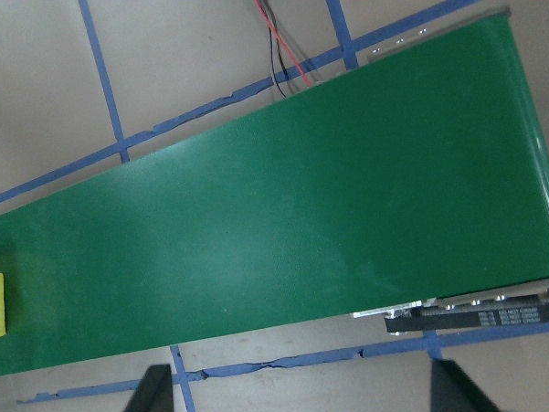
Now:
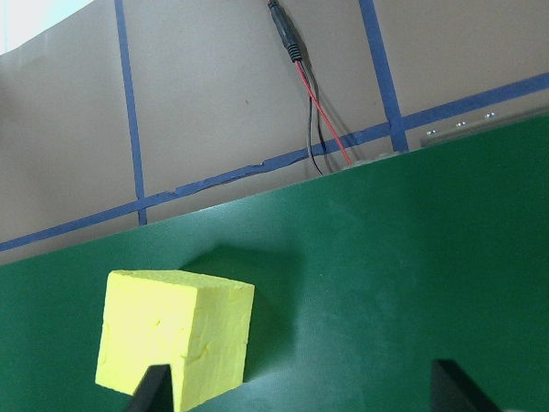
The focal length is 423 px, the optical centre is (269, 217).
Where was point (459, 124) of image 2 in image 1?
[398, 41]
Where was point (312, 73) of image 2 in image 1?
[269, 5]
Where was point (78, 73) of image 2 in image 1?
[35, 23]
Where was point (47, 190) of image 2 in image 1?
[23, 143]
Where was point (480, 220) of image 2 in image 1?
[419, 120]
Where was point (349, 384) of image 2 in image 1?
[326, 265]
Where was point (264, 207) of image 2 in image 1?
[241, 130]
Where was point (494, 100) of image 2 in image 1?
[429, 18]
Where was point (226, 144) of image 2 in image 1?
[196, 80]
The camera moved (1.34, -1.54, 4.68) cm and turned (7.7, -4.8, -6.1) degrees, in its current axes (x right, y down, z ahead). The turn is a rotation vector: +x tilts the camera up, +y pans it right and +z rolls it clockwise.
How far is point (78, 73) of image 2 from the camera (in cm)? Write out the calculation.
In image 1: (35, 23)
Lens distortion: small
Without the rotation = (35, 23) rotated by (-7.7, 4.8, 6.1) degrees = (107, 75)
Parallax in x = 107 - 78 = 29 px
Pixels from centre = 107 - 269 = -162 px
Depth = (focal length * move right - pixels from centre * move ahead) / parallax = (423 * 1.34 - (-162) * 4.68) / 29 = (566.82 - (-758.16)) / 29 = 1324.98 / 29 = 45.7 cm
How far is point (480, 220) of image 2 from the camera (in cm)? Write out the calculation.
In image 1: (419, 120)
Lens distortion: small
Without the rotation = (419, 120) rotated by (-7.7, 4.8, 6.1) degrees = (464, 194)
Parallax in y = 194 - 220 = -26 px
Pixels from centre = 194 - 217 = -23 px
Depth = (focal length * move down - pixels from centre * move ahead) / parallax = (423 * (-1.54) - (-23) * 4.68) / (-26) = (-651.42 - (-107.64)) / (-26) = -543.78 / (-26) = 20.9 cm
